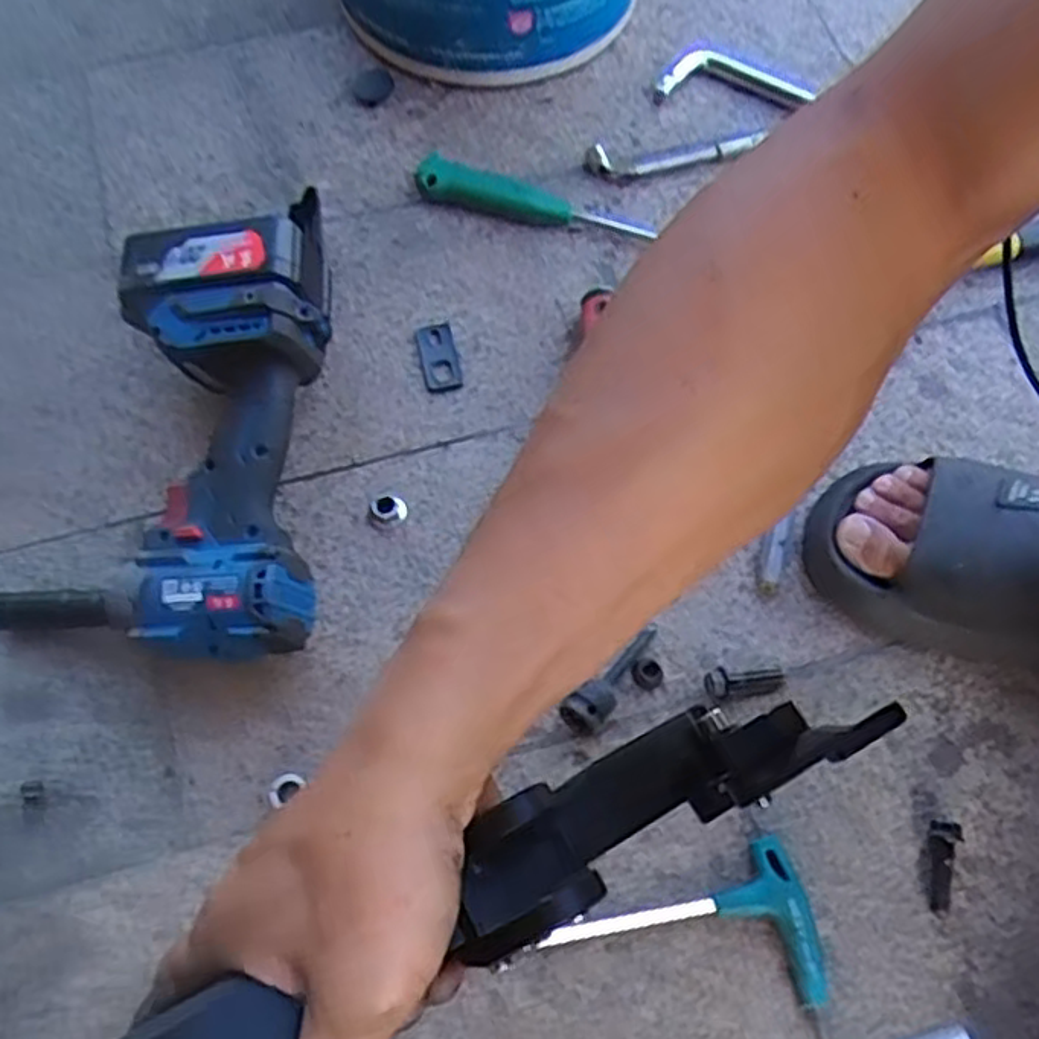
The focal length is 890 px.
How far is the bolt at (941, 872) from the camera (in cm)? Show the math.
Endpoints: (951, 821), (933, 913)
True span ≈ 5.1 cm
Apparent span = √((951 - 933)² + (913 - 821)²) = 94 px
Depth = focal length × true span / apparent span = 890 × 5.1 / 94 = 48.3 cm
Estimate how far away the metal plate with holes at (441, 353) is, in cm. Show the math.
Endpoints: (431, 324), (446, 392)
True span ≈ 4.7 cm
Apparent span = √((446 - 431)² + (392 - 324)²) = 70 px
Depth = focal length × true span / apparent span = 890 × 4.7 / 70 = 59.8 cm
